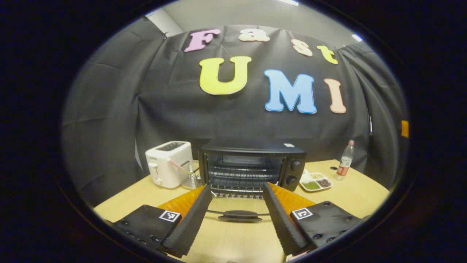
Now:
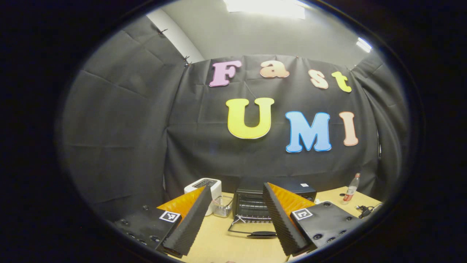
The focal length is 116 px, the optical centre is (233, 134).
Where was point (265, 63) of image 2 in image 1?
[245, 30]
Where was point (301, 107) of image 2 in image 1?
[281, 67]
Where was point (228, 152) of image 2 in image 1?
[199, 112]
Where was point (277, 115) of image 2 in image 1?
[254, 73]
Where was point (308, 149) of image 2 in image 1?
[291, 109]
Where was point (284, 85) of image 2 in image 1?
[264, 48]
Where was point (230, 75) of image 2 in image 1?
[207, 40]
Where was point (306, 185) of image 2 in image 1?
[291, 145]
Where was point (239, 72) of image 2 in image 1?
[217, 38]
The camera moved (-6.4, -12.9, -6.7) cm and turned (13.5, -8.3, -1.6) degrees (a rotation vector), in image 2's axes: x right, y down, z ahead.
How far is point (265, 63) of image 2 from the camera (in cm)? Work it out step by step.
Same point in image 1: (245, 30)
Lens distortion: too large to triangulate
Depth by eye ≈ 90.0 cm
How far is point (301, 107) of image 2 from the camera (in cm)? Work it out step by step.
Same point in image 1: (281, 67)
Lens distortion: too large to triangulate
Depth by eye ≈ 74.1 cm
